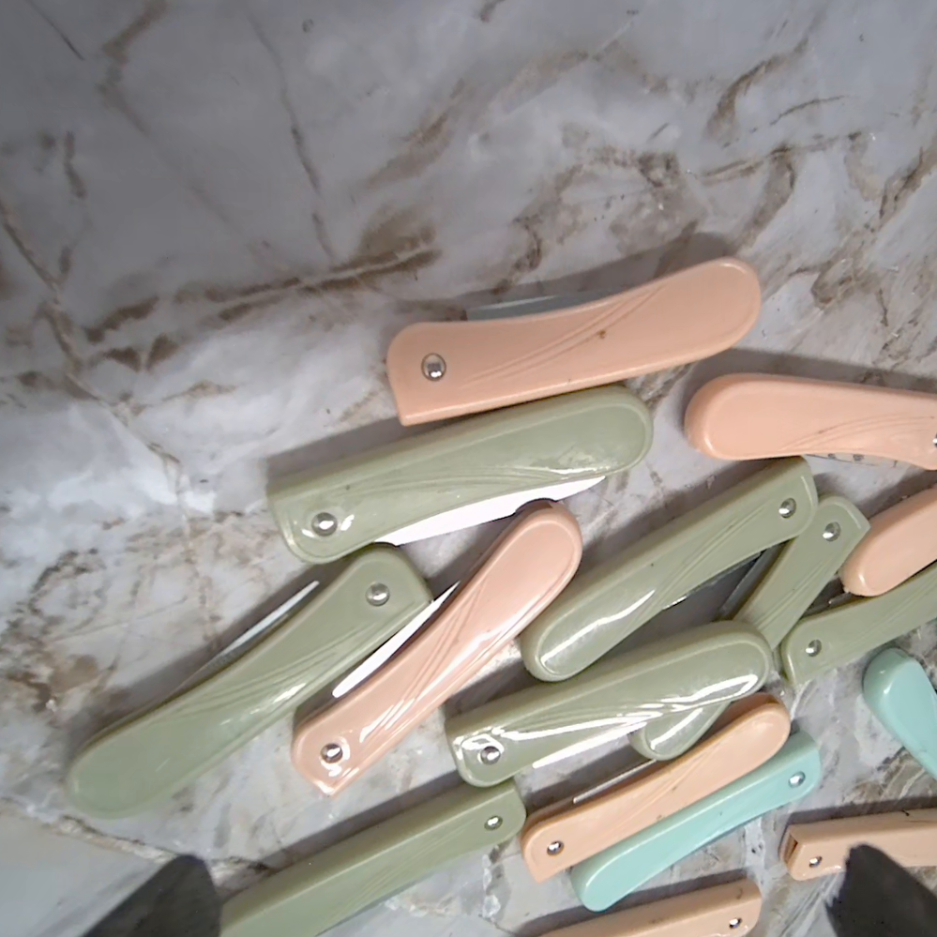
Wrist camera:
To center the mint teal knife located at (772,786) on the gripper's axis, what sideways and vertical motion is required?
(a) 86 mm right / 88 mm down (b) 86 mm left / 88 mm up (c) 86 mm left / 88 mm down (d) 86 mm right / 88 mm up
(a)
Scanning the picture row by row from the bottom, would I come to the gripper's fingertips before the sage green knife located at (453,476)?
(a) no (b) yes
(b)
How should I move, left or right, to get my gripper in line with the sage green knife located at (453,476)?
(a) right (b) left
(b)
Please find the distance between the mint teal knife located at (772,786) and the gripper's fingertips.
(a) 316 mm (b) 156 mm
(b)
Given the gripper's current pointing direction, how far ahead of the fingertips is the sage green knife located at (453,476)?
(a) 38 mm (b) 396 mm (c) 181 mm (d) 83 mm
(d)
